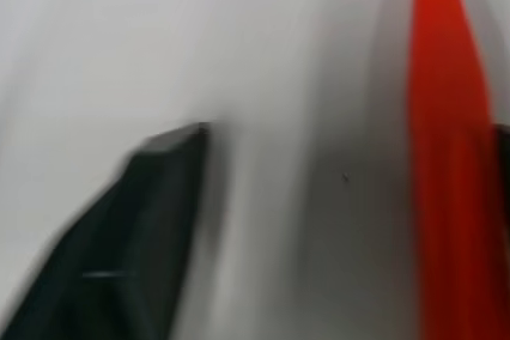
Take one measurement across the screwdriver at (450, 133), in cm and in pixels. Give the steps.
Real span ≈ 1.7 cm
Opposite edges: (410, 139), (494, 128)
Apparent span = √((494 - 410)² + (139 - 128)²) = 85 px
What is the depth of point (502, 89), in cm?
10.2
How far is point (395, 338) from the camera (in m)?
0.088
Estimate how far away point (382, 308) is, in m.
0.090
